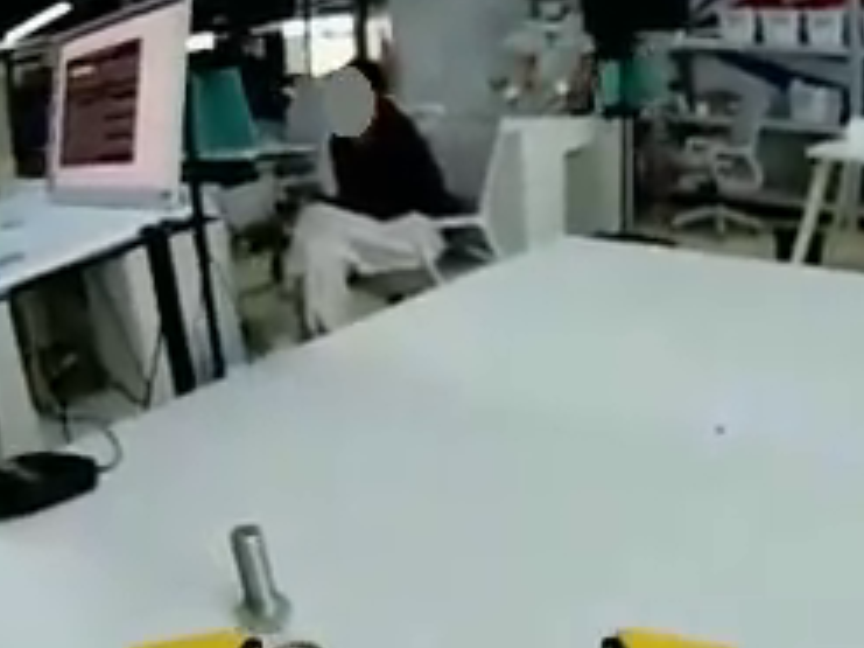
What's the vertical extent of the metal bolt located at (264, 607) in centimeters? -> Its top is 6 centimetres up.
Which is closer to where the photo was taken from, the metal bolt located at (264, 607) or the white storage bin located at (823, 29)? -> Should be the metal bolt.
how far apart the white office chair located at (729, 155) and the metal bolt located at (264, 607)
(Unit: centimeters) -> The distance is about 486 centimetres.
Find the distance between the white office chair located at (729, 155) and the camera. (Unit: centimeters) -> Maybe 454 centimetres.
